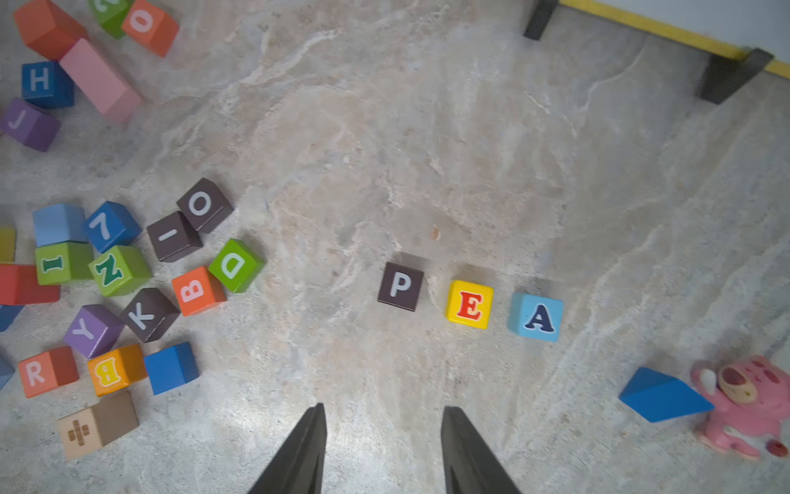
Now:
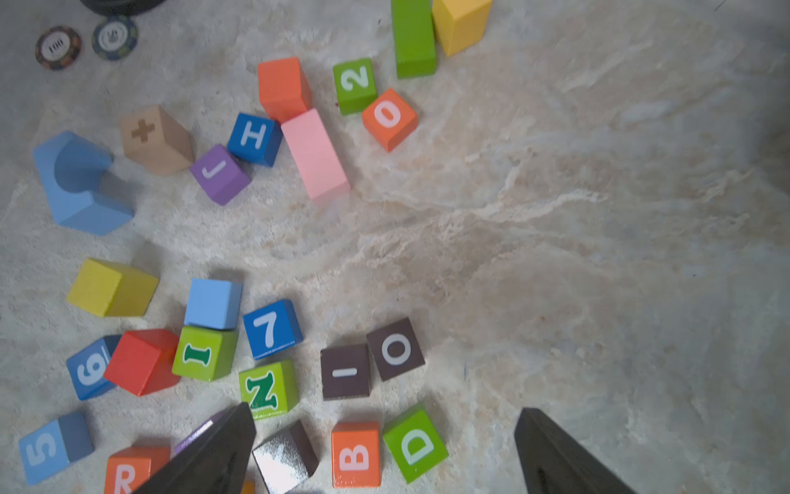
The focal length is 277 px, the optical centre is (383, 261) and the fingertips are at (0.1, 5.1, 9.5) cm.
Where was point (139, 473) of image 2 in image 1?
[43, 363]
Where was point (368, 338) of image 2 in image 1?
[178, 205]
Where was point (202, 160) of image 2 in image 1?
[7, 117]
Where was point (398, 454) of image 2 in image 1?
[221, 274]
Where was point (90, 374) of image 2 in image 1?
out of view
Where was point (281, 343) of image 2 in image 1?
[115, 234]
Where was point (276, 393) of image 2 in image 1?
[120, 267]
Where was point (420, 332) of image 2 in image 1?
[226, 190]
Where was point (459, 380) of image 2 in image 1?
[264, 214]
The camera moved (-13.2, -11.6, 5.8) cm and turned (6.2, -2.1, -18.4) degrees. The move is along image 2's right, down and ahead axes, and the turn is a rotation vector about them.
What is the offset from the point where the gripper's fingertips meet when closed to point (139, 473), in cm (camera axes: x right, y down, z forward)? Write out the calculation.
Match in image 1: (43, 363)
Lens distortion: small
Without the rotation = (43, 363) rotated by (-6.2, 2.1, 18.4) degrees = (41, 281)
Parallax in y = 281 - 473 = -192 px
Pixels from centre = 281 - 261 = 20 px
Depth = (focal length × move down - pixels from centre × move ahead) / parallax = (277 × (-11.6) - 20 × 5.8) / (-192) = (-3213.2 - 116) / (-192) = -3329.2 / (-192) = 17.3 cm
Right of the camera ≈ -15.3 cm
Down from the camera ≈ 12.3 cm
Offset = (right, down, depth) - fingertips = (-15.3, 12.3, 17.3) - (0.1, 5.1, 9.5) = (-15.4, 7.2, 7.8) cm
If I closed now, would that point be between the fingertips? no
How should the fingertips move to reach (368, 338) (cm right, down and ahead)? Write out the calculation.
Match in image 1: (178, 205)
Lens distortion: small
Without the rotation = (178, 205) rotated by (-6.2, 2.1, 18.4) degrees = (220, 179)
Parallax in y = 179 - 338 = -159 px
Pixels from centre = 179 - 261 = -82 px
Depth = (focal length × move down - pixels from centre × move ahead) / parallax = (277 × (-11.6) - (-82) × 5.8) / (-159) = (-3213.2 - (-475.6)) / (-159) = -2737.6 / (-159) = 17.2 cm
Right of the camera ≈ -0.9 cm
Down from the camera ≈ 4.4 cm
Offset = (right, down, depth) - fingertips = (-0.9, 4.4, 17.2) - (0.1, 5.1, 9.5) = (-1.0, -0.7, 7.7) cm
If I closed now, would that point be between the fingertips? no
